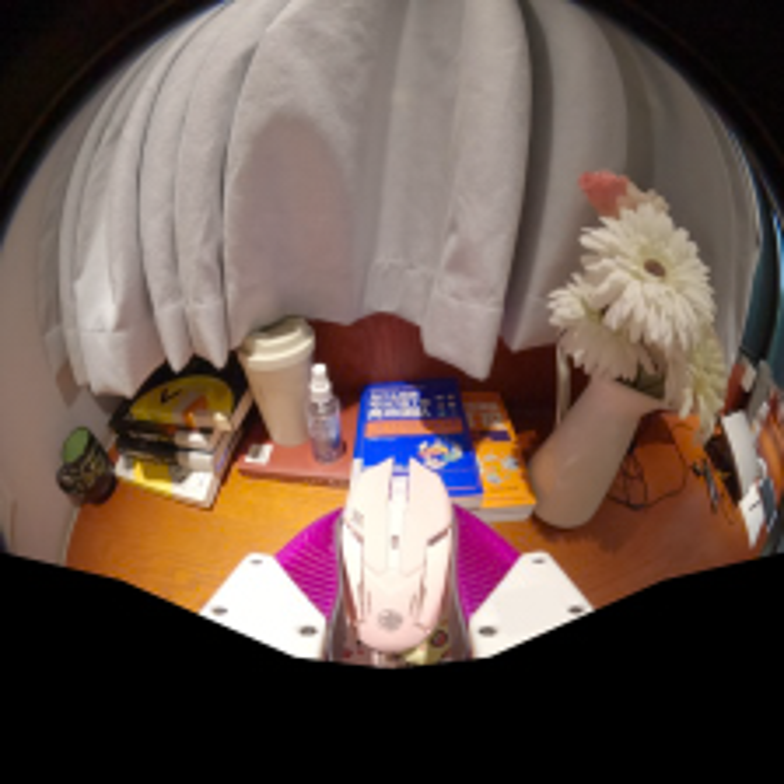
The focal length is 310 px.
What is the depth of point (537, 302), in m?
0.28
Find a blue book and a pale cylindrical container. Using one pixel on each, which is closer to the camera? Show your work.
Blue book: pixel (421, 432), depth ≈ 38.9 cm
Pale cylindrical container: pixel (278, 379), depth ≈ 31.6 cm
Depths: 31.6 < 38.9
Closer: pale cylindrical container
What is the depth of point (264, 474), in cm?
36.4
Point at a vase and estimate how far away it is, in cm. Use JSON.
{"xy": [582, 449], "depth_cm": 28.5}
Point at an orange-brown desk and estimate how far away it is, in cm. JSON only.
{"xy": [211, 533], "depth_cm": 29.8}
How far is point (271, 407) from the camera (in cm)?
34.6
